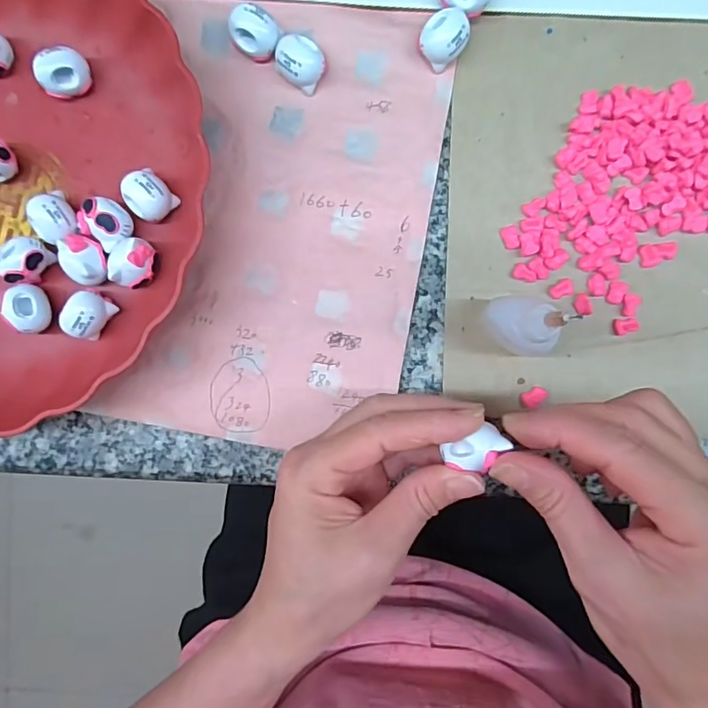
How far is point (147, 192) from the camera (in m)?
0.265
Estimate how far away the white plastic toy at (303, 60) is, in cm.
27.5
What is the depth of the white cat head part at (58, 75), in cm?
27.7
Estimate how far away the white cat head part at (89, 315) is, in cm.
27.6
